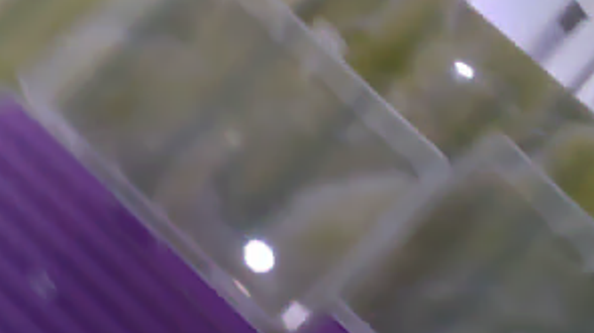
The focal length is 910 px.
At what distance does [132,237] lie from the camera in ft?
0.929

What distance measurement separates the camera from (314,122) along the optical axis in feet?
1.093

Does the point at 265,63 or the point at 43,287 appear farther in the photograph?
the point at 265,63

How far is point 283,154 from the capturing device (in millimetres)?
331

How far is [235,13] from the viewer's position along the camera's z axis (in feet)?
1.109

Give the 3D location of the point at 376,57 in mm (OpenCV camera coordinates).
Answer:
(29, -40, 338)

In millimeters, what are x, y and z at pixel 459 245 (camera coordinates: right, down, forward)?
(59, 29, 328)

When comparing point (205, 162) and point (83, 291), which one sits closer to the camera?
point (83, 291)

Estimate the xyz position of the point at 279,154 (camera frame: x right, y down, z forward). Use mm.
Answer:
(-6, -4, 331)

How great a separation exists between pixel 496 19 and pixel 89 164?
159 mm

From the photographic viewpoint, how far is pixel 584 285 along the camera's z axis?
12.90 inches

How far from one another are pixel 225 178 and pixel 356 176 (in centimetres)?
4.8

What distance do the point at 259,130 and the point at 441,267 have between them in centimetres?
8.3

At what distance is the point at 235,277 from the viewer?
12.77 inches

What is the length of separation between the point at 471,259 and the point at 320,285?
56 mm

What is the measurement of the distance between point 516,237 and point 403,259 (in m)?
0.042

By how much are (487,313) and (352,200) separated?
0.064 metres

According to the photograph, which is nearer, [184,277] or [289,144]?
[184,277]

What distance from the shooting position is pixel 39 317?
10.97 inches

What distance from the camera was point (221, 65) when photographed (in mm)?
335

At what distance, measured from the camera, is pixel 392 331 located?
12.72 inches
